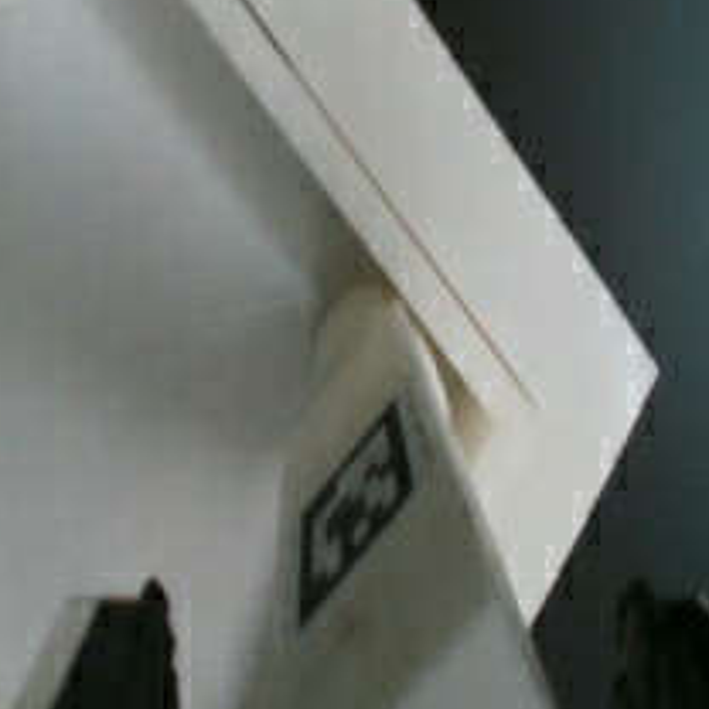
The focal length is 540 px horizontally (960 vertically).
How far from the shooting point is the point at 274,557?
15.6 centimetres

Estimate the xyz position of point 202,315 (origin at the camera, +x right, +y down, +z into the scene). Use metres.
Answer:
(-0.040, -0.006, 0.143)

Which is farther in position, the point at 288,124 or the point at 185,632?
the point at 185,632

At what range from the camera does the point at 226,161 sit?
136 mm

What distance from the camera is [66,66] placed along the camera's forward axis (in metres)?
0.131

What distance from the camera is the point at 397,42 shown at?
10.8 centimetres

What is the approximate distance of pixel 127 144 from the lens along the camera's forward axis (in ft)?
0.441

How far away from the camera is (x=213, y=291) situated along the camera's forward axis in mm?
142

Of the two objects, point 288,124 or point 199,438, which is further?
point 199,438

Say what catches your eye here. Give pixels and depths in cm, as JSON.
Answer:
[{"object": "large white panel", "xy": [144, 349], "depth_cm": 14.3}, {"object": "leg", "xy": [390, 485], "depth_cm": 8.1}]

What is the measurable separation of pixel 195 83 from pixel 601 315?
3.95 inches

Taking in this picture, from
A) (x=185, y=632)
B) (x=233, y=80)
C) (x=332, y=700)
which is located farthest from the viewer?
(x=185, y=632)

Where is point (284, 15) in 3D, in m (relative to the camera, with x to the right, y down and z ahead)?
(-0.014, -0.038, 0.106)

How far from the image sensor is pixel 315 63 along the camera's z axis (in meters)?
0.108

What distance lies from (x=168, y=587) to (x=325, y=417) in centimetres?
7.2

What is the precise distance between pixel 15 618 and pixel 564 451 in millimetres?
152

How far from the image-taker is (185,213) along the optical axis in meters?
0.138
